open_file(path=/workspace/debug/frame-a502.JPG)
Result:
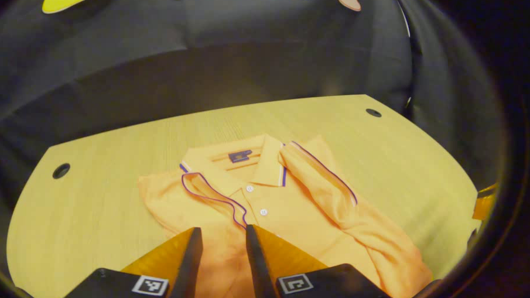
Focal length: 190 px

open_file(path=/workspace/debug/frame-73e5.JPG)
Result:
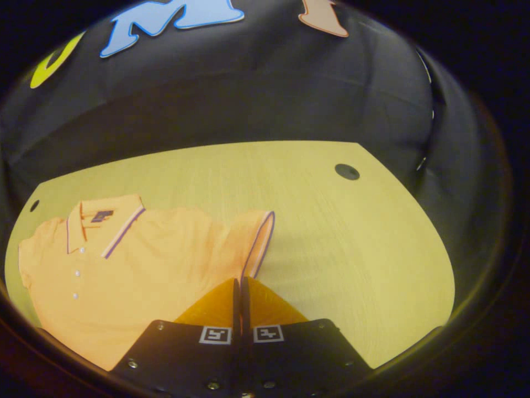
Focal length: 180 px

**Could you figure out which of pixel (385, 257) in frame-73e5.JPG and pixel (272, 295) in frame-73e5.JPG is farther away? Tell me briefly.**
Pixel (385, 257) in frame-73e5.JPG, I'd say.

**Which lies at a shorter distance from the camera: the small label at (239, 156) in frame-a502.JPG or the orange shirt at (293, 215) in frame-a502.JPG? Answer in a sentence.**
It looks like the orange shirt is nearer.

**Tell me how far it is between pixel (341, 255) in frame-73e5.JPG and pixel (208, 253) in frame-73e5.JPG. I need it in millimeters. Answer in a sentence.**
I get 166 mm.

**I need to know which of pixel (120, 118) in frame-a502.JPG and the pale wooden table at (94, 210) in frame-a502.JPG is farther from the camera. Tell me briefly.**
pixel (120, 118) in frame-a502.JPG

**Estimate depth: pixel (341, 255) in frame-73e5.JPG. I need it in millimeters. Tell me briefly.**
Roughly 198 mm from the viewpoint.

